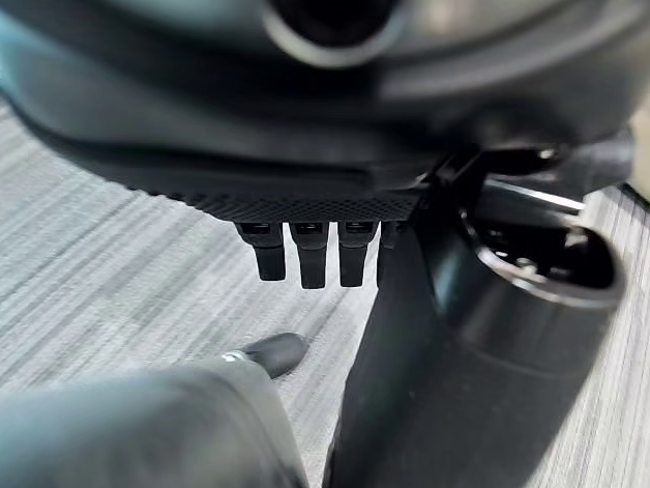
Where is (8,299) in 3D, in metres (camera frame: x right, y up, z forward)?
(-0.482, -0.086, 0.496)

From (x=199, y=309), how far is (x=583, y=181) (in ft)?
1.855

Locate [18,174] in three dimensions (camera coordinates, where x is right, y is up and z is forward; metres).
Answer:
(-0.516, 0.116, 0.554)

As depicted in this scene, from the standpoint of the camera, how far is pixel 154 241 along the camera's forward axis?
56.6 centimetres

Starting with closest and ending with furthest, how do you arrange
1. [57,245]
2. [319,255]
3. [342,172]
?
1. [342,172]
2. [319,255]
3. [57,245]

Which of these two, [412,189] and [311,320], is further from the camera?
[311,320]

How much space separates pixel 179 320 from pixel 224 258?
126 mm

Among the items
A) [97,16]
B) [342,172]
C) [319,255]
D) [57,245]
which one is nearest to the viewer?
[97,16]

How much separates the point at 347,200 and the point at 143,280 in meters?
0.562

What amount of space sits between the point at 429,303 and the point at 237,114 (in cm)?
4.9

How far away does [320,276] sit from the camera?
19.7 cm

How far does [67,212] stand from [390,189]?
657 mm

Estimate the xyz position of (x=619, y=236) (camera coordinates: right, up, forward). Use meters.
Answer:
(0.913, 0.023, 0.927)

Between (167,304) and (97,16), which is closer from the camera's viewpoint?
(97,16)

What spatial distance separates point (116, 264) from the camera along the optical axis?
0.542 metres

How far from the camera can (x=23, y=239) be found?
52.5 cm

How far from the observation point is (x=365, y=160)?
6.0 cm

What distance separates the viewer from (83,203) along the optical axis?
22.15 inches

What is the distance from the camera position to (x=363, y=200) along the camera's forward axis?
80 mm

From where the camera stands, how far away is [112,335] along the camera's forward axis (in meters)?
0.509

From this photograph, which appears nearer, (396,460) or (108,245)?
(396,460)

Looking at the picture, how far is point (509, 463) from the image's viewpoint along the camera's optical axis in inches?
2.56

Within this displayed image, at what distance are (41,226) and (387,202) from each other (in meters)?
0.661
